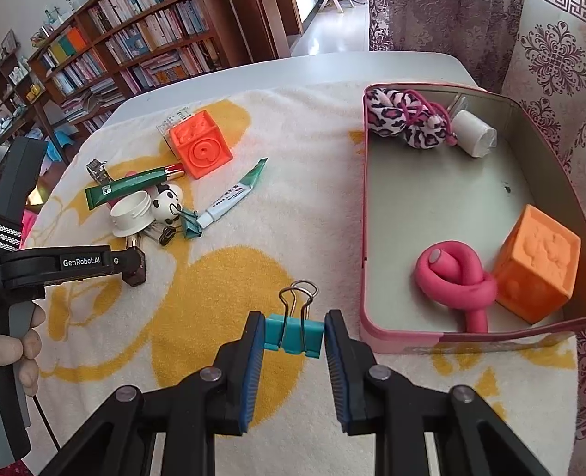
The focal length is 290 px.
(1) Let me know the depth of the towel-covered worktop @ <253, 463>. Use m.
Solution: approx. 0.15 m
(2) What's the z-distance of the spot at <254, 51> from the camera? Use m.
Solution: approx. 1.31 m
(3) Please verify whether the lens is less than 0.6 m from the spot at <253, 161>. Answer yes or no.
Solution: yes
